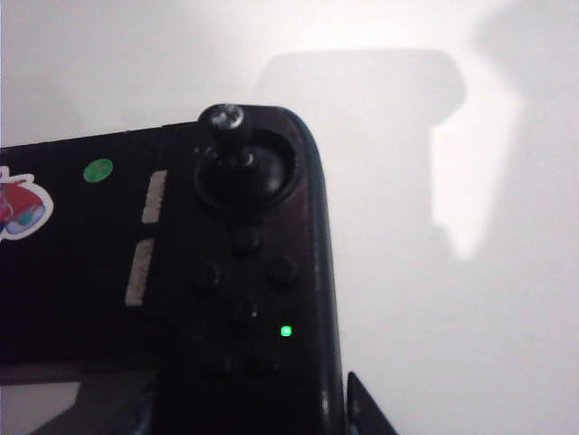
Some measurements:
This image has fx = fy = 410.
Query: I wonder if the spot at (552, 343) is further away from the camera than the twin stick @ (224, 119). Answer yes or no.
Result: Yes
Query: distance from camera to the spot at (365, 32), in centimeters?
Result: 19 cm
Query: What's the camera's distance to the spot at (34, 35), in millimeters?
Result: 220 mm
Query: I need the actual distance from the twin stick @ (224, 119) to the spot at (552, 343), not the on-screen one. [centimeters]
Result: 11 cm
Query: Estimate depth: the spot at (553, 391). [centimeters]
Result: 12 cm
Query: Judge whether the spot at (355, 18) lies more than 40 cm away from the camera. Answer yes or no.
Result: No
